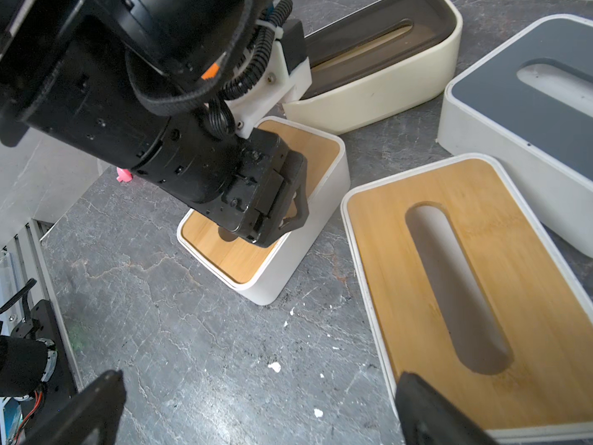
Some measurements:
**Question:** Can you confirm the wooden lid located at (561,383) lies to the right of the end effector? Write 1 for yes and 0 for no.
**Answer:** 1

**Question:** How far does the arm still need to advance before the fingertips are even with the wooden lid located at (561,383), in mm? Tell me briefly.
**Answer:** About 44mm along the axis.

